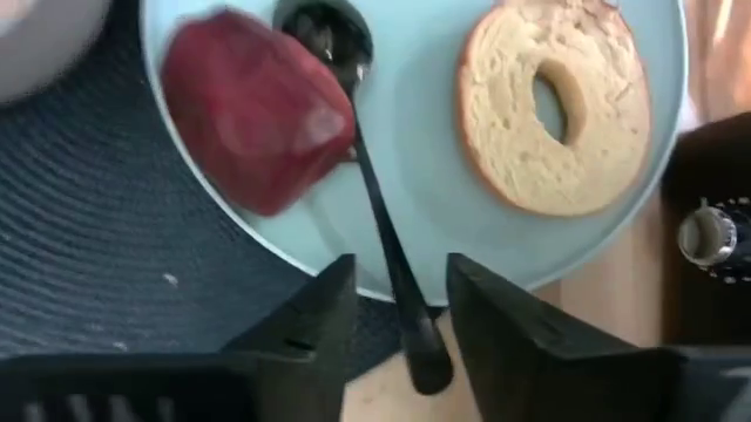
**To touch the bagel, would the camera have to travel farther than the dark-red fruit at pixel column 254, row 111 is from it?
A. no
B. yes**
B. yes

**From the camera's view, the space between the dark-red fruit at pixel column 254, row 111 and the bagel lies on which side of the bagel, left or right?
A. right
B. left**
B. left

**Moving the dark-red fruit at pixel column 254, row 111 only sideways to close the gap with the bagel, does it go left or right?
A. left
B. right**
B. right

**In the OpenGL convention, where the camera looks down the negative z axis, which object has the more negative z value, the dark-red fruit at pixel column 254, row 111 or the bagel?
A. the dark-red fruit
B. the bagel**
B. the bagel

